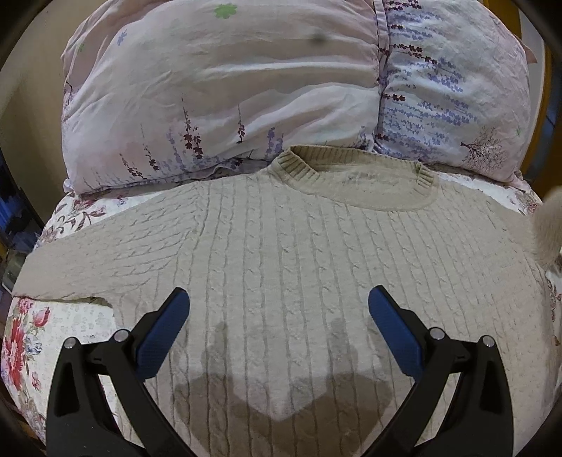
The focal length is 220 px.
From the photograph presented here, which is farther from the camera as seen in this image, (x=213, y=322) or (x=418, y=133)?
(x=418, y=133)

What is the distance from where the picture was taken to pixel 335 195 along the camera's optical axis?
0.731 feet

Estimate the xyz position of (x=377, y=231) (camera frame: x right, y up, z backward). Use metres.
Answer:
(0.093, -0.001, -0.191)

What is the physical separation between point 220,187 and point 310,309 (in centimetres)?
16.8

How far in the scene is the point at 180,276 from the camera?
0.542ft

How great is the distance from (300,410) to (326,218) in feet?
0.54

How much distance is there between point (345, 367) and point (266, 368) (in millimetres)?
51

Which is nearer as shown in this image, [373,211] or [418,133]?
[373,211]

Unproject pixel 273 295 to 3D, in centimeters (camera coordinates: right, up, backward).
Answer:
(-0.5, -4.8, -15.4)

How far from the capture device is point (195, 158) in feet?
0.77

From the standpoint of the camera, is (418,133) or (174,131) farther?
(418,133)

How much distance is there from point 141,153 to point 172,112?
71mm

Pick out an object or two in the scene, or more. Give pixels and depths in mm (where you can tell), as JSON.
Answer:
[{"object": "bedspread", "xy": [53, 323]}, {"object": "pillows", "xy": [225, 105], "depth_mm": 195}]

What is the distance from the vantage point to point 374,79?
0.704ft

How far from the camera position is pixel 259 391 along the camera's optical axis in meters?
0.11

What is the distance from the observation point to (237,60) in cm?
16.4

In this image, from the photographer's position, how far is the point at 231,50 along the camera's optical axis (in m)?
0.15

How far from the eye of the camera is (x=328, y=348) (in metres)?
0.12
